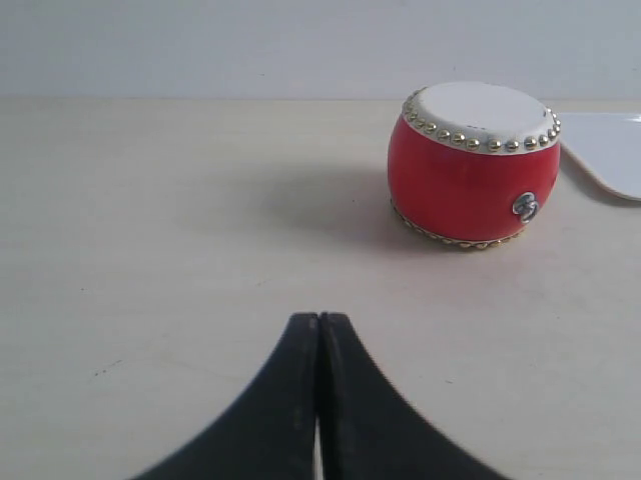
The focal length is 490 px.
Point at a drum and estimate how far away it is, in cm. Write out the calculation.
Pixel: (475, 147)
Edges: (392, 136), (551, 190)
Span in pixels = √((551 - 392)² + (190 - 136)²) = 168 px
Physical span ≈ 13.1 cm
Distance = focal length × physical span / span in pixels = 490 × 13.1 / 168 = 38.2 cm
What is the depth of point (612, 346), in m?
0.333
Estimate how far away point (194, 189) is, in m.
0.476
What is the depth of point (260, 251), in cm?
40.4
